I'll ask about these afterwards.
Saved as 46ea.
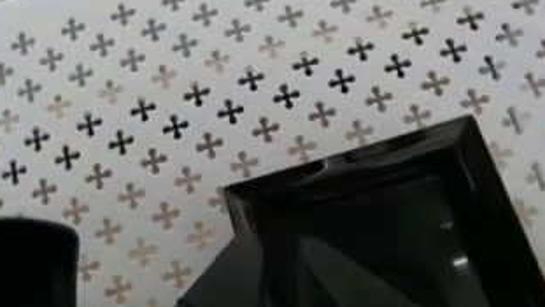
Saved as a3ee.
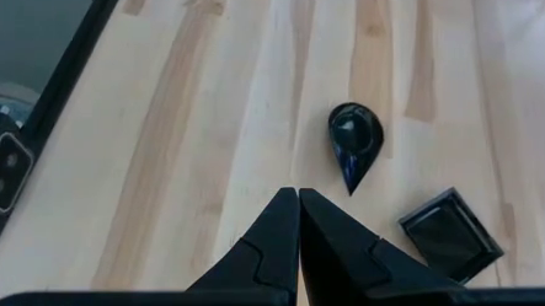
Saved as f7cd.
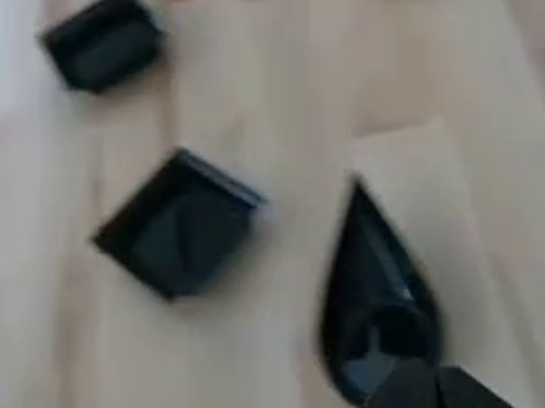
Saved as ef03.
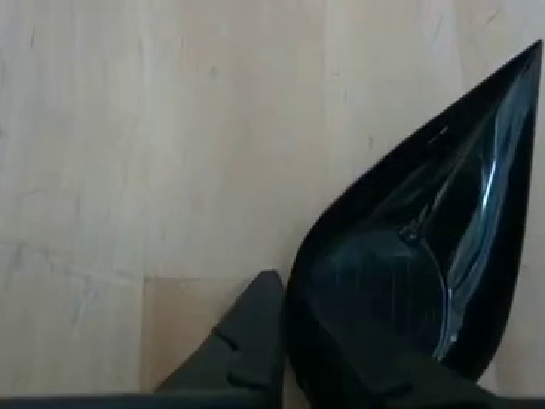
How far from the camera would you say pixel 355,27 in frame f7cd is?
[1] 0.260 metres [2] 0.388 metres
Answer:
2
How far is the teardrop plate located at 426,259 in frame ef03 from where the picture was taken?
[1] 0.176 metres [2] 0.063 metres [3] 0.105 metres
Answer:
3
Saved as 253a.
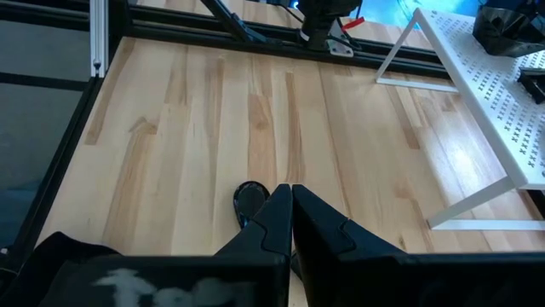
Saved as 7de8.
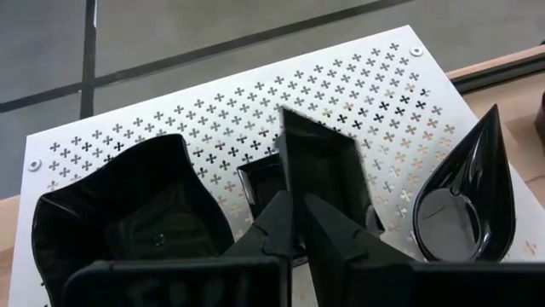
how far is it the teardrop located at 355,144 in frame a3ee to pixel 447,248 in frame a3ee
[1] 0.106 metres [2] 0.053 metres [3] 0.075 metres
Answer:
1
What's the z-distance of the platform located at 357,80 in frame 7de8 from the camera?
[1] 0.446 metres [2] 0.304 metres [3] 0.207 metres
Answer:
3
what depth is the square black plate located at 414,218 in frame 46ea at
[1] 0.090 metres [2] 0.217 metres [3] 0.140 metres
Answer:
3
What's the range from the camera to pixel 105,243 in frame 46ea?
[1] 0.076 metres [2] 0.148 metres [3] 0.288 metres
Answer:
2
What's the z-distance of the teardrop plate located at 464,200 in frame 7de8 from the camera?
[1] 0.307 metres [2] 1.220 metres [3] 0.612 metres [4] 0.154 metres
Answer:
4
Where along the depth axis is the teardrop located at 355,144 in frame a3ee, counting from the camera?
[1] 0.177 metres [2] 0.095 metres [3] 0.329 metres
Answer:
3
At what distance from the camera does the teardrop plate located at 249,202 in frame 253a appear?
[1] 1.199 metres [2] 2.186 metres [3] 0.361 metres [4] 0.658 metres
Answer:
3
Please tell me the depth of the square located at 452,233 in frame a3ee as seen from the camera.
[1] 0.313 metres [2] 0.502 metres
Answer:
1
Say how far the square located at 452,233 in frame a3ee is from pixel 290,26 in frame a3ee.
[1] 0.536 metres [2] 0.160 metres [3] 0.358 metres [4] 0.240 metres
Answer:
4
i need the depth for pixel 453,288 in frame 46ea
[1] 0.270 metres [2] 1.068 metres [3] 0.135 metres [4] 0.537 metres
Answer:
3
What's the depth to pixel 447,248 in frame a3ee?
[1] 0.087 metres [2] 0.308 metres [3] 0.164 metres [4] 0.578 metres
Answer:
2
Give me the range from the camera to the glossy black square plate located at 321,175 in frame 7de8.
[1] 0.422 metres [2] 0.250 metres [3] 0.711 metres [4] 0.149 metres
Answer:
4
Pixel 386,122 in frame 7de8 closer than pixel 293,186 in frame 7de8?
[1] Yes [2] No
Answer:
2
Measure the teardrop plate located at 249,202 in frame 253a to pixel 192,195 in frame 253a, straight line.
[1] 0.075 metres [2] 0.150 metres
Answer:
1
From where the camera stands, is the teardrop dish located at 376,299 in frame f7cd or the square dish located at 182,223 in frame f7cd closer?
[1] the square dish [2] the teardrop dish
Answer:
2
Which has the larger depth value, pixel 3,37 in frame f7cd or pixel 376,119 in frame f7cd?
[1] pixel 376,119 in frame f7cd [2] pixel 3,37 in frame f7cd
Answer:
2
